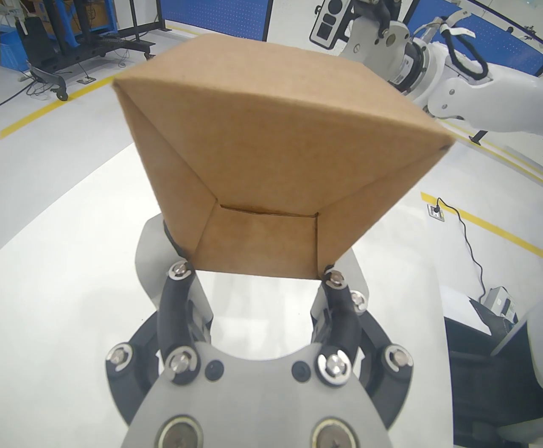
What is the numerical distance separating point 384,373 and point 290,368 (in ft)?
0.120

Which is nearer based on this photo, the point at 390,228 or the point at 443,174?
the point at 390,228

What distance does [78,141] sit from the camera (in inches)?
46.74

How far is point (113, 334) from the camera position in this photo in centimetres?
20.1

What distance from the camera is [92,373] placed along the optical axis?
17.7cm

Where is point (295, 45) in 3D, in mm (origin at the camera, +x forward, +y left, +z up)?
(2343, -428, 2196)

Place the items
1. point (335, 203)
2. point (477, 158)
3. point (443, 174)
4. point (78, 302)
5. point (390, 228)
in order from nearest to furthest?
point (335, 203)
point (78, 302)
point (390, 228)
point (443, 174)
point (477, 158)

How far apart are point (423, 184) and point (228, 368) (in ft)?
6.785

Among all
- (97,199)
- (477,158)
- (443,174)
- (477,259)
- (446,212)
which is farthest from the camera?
(477,158)

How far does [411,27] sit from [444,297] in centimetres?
276.1

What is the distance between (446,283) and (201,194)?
1.532m

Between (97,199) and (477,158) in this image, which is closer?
(97,199)

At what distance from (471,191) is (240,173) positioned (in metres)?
2.447

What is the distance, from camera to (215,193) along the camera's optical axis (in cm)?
7.7

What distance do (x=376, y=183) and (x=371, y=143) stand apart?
0.016 meters

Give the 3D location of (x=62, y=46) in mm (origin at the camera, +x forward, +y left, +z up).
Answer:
(1430, 1607, 1478)

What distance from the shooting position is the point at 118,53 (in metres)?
1.970

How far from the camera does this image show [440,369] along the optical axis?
0.822ft

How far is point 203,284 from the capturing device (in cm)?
25.2

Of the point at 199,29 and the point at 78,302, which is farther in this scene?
the point at 199,29

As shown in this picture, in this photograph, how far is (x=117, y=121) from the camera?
1.354 m

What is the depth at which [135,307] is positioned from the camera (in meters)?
0.220

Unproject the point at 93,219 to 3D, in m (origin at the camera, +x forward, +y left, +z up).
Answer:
(0.267, 0.227, 0.010)
